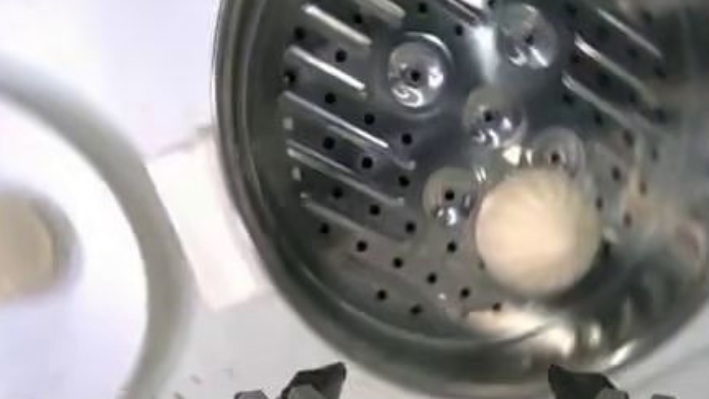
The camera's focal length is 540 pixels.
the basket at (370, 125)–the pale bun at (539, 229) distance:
11.4 centimeters.
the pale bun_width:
7.0 centimeters.
